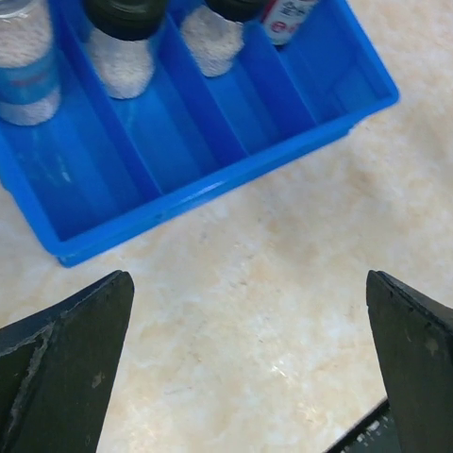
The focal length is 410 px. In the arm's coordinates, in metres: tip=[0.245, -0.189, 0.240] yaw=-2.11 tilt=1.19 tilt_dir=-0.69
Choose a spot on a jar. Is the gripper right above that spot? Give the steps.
Jar: pixel (3, 30)
Spot straight below the gripper: (156, 320)
Offset right in the image ≈ -0.117 m
Offset up in the image ≈ 0.149 m
Image right, in the arm's axes = (cos(yaw), sin(yaw)) = (cos(-2.11), sin(-2.11)) = (-0.513, -0.858)
Image up, in the arm's axes = (-sin(yaw), cos(yaw)) = (0.858, -0.513)
Move = offset right * image right + offset up * image up = -0.117 * (-0.513, -0.858) + 0.149 * (0.858, -0.513) = (0.188, 0.024) m
New position = tip + move = (0.245, -0.189) + (0.188, 0.024) = (0.433, -0.165) m
Distance to move = sqrt(0.188^2 + 0.024^2) = 0.190 m
Lined up (within 0.02 m)? 0.190 >= 0.02, so no
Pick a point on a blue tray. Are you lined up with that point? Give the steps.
Blue tray: pixel (106, 170)
Spot straight below the gripper: (156, 320)
Offset right in the image ≈ -0.054 m
Offset up in the image ≈ 0.127 m
Image right, in the arm's axes = (cos(yaw), sin(yaw)) = (cos(-2.11), sin(-2.11)) = (-0.513, -0.858)
Image up, in the arm's axes = (-sin(yaw), cos(yaw)) = (0.858, -0.513)
Move = offset right * image right + offset up * image up = -0.054 * (-0.513, -0.858) + 0.127 * (0.858, -0.513) = (0.137, -0.019) m
New position = tip + move = (0.245, -0.189) + (0.137, -0.019) = (0.382, -0.208) m
Distance to move = sqrt(0.137^2 + (-0.019)^2) = 0.138 m
Lined up (within 0.02 m)? 0.138 >= 0.02, so no
